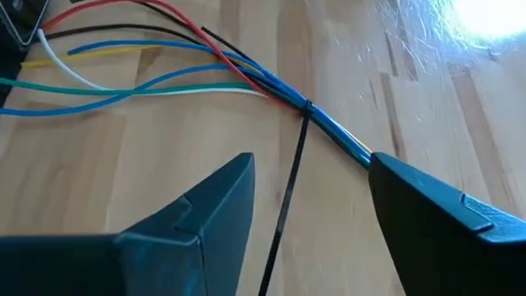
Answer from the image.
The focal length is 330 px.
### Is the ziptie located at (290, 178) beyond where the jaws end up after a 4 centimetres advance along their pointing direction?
yes

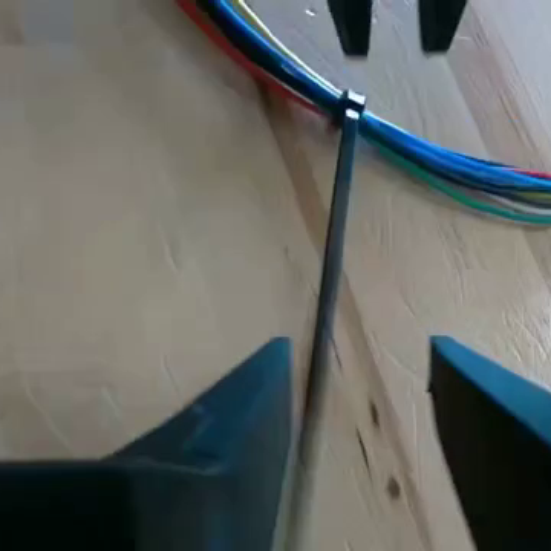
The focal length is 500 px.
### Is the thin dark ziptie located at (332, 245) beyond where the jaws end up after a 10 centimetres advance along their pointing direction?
no

